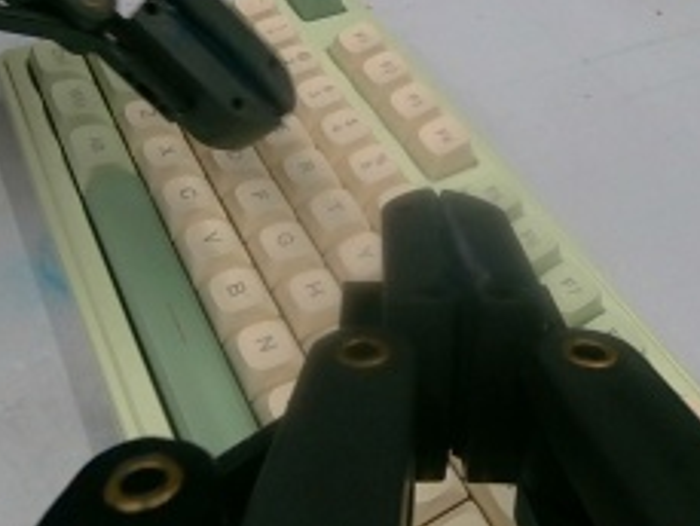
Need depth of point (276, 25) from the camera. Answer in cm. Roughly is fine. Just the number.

25

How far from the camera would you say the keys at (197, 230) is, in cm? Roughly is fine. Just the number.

19

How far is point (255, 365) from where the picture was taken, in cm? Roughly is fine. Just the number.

17

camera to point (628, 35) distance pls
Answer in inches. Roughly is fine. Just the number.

14

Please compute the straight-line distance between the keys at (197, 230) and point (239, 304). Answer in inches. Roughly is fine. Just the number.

1

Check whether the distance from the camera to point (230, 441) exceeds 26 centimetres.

No

